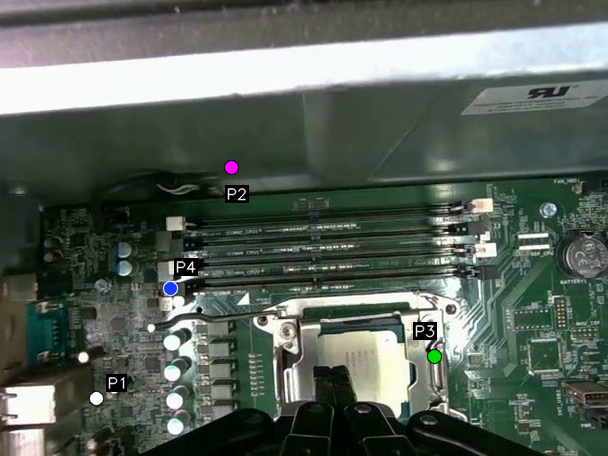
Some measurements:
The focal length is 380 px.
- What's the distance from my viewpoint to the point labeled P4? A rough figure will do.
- I'd say 174 mm.
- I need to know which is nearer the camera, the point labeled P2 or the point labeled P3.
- The point labeled P2.
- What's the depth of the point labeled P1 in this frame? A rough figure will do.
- 191 mm.
